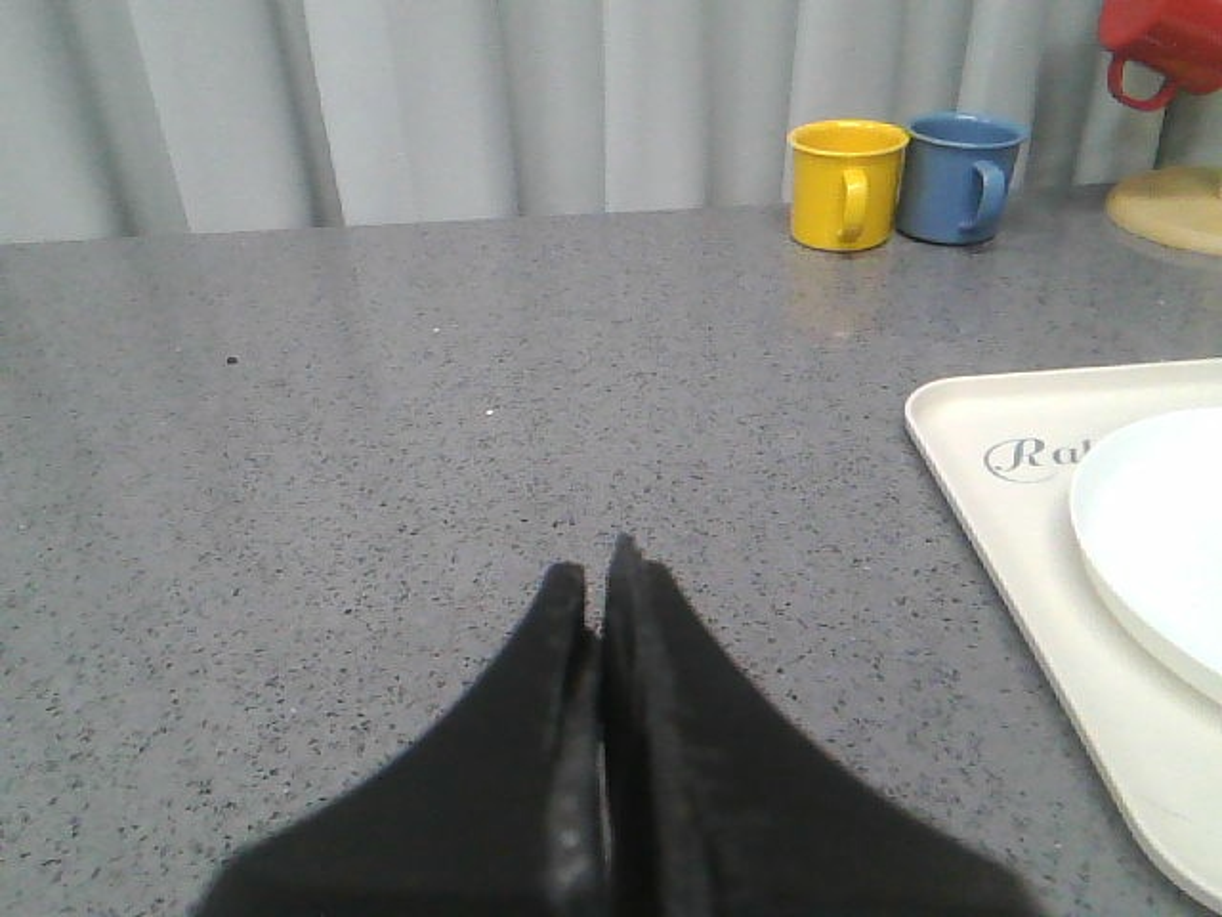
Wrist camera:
**Question:** If I push the yellow mug from its right side, will it move away from the centre or toward the centre of the photo?
**Answer:** toward the centre

**Question:** After a pan to centre the yellow mug that stops halfway, on which side of centre does the yellow mug remain, left or right?
**Answer:** right

